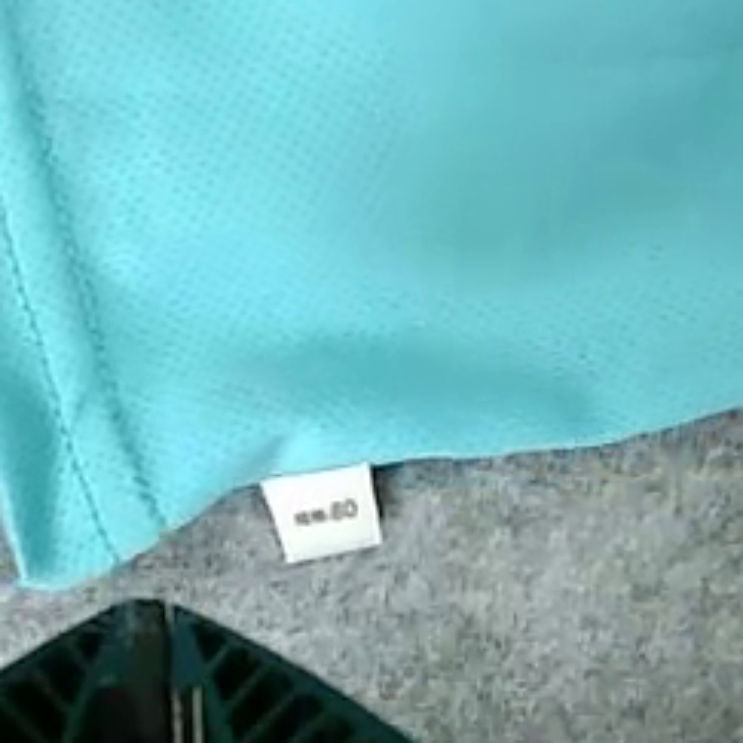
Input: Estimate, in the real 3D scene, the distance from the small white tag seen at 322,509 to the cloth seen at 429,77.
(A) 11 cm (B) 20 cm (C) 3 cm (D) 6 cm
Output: D
